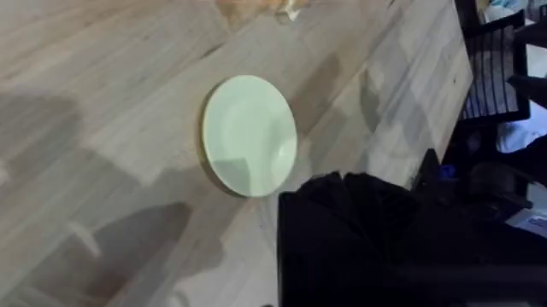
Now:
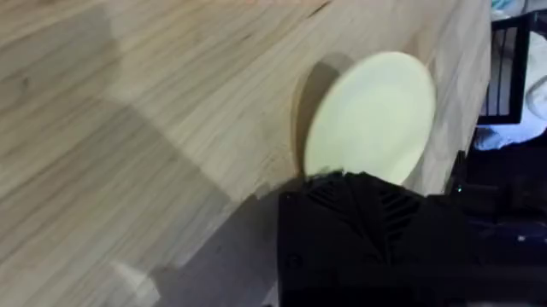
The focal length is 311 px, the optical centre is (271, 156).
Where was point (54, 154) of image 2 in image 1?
[12, 154]
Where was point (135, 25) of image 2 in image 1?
[58, 83]
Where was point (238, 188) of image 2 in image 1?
[146, 175]
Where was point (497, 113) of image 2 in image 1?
[507, 111]
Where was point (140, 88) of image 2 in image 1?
[64, 116]
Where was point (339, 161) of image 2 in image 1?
[221, 153]
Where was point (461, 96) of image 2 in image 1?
[422, 98]
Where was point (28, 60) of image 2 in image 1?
out of view
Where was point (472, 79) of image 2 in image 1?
[437, 82]
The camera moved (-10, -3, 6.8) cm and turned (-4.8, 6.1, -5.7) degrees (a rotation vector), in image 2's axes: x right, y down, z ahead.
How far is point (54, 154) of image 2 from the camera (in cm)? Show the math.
In image 1: (12, 154)
Lens distortion: small
Corrected for the turn = (12, 154) rotated by (4.8, -6.1, 5.7) degrees = (-49, 96)
Shift in x = -49 − 54 = -103 px
Pixels from centre = -49 − 271 = -320 px
Depth = (focal length × move right − pixels from centre × move ahead) / shift = (311 × (-10) − (-320) × 6.8) / (-103) = (-3110 − (-2176)) / (-103) = -934 / (-103) = 9.1 cm
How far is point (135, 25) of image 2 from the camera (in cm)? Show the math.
In image 1: (58, 83)
Lens distortion: small
Corrected for the turn = (58, 83) rotated by (4.8, -6.1, 5.7) degrees = (9, 22)
Shift in x = 9 − 135 = -126 px
Pixels from centre = 9 − 271 = -262 px
Depth = (focal length × move right − pixels from centre × move ahead) / shift = (311 × (-10) − (-262) × 6.8) / (-126) = (-3110 − (-1781.6)) / (-126) = -1328.4 / (-126) = 10.5 cm
